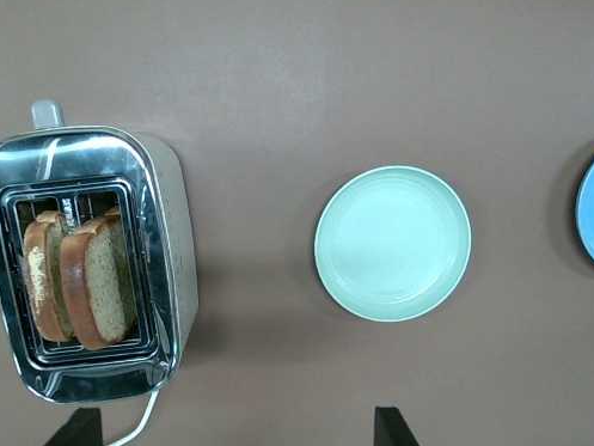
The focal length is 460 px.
Seen from the camera, the point at (x=500, y=260) lies at a depth of 625 mm.
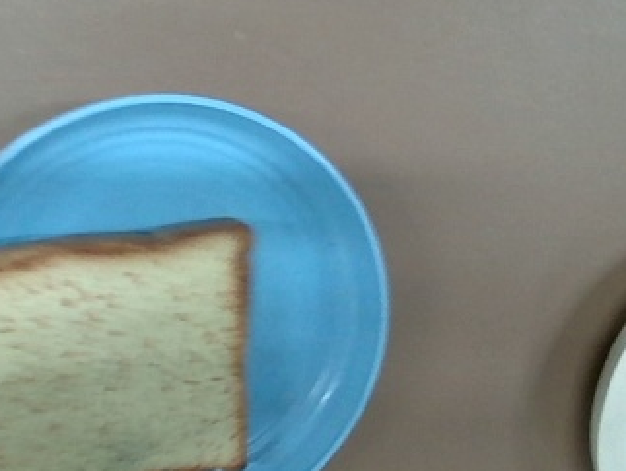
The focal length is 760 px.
Seen from the camera, the point at (x=590, y=92) lies at a depth of 377 mm.
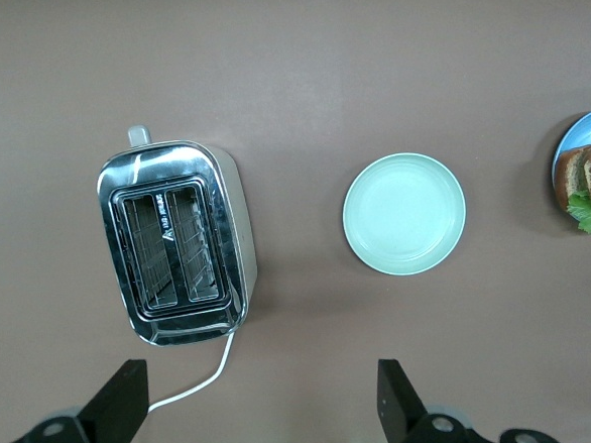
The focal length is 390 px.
Seen from the camera, the point at (x=33, y=274) lies at a depth of 652 mm.
